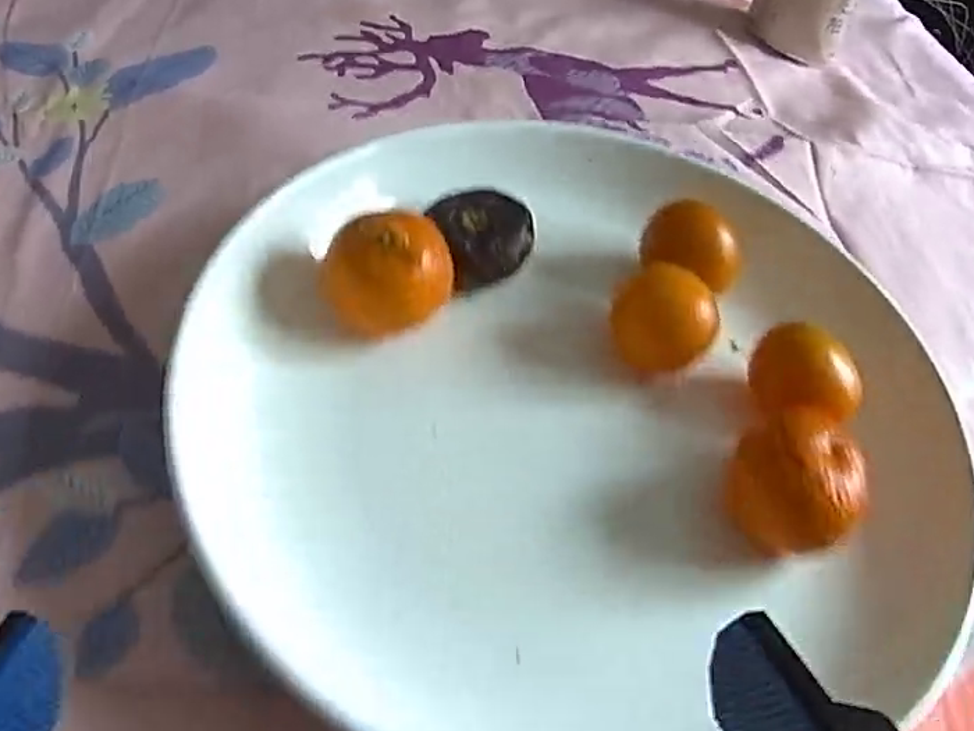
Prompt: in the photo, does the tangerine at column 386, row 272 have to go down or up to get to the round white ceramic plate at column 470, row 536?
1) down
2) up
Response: 1)

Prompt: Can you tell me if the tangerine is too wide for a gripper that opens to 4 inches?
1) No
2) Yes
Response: 1)

